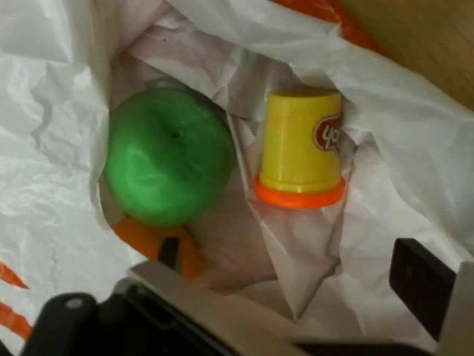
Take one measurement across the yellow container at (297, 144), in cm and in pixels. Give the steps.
Real size: about 3.7 cm
Edge pixels: (263, 148), (338, 148)
Size in the image = 338 - 263 = 75 px
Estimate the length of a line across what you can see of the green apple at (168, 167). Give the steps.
Real size: about 7.3 cm
Edge pixels: (161, 226), (179, 88)
Size in the image = sqrt((179 - 161)^2 + (226 - 88)^2) = 139 px
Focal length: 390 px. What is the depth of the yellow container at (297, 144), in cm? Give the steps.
Distance = focal length * real size / size in the image = 390 * 3.7 / 75 = 19.2 cm
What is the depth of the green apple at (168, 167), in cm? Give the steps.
Distance = focal length * real size / size in the image = 390 * 7.3 / 139 = 20.5 cm
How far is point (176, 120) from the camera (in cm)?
20.0
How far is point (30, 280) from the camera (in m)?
0.20
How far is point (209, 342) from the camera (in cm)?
8.3
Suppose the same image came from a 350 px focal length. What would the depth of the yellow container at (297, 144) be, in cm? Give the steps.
Distance = focal length * real size / size in the image = 350 * 3.7 / 75 = 17.3 cm
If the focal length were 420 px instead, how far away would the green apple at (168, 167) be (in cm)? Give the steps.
Distance = focal length * real size / size in the image = 420 * 7.3 / 139 = 22.1 cm
